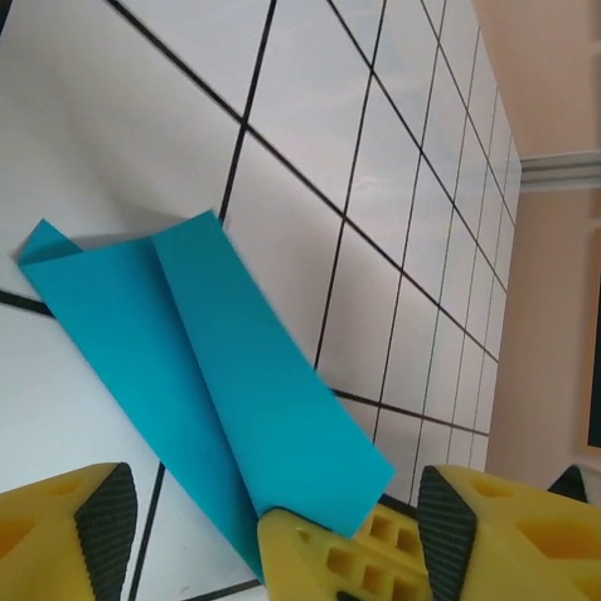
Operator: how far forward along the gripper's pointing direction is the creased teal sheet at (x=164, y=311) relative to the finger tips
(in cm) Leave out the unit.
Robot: 8.9
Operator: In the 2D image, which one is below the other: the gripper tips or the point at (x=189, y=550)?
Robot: the point at (x=189, y=550)
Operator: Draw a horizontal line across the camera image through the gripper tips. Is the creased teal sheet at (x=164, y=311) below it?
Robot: no
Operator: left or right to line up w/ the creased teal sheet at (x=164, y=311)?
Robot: left
